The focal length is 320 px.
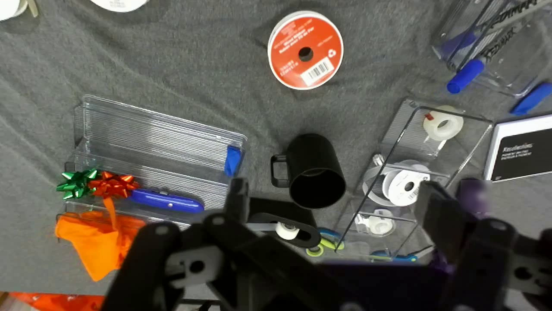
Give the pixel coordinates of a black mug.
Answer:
[314, 168]

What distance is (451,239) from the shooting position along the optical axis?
0.430ft

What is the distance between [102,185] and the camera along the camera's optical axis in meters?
0.480

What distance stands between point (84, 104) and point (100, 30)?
121 millimetres

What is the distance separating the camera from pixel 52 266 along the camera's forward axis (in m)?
0.717

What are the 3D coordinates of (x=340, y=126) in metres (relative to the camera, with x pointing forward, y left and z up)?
(0.525, -0.107, 0.051)

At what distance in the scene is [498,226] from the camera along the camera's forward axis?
11.4cm

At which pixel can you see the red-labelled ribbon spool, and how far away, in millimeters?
(305, 69), 434 millimeters

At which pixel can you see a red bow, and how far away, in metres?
(113,185), 0.487 metres

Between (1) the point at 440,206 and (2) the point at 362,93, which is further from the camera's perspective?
(2) the point at 362,93

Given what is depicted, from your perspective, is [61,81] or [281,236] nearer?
[61,81]

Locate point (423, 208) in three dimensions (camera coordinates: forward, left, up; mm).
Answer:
(156, -72, -25)

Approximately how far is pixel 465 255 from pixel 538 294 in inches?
1.90

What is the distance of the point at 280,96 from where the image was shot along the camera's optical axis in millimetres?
487

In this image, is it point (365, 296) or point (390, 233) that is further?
point (390, 233)

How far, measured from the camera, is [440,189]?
0.145m

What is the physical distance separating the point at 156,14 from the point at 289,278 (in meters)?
0.426

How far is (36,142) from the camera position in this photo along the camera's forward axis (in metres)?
0.515

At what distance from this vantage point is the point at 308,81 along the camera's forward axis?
444 mm

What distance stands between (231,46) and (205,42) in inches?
1.39

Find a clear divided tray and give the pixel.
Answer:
(150, 129)
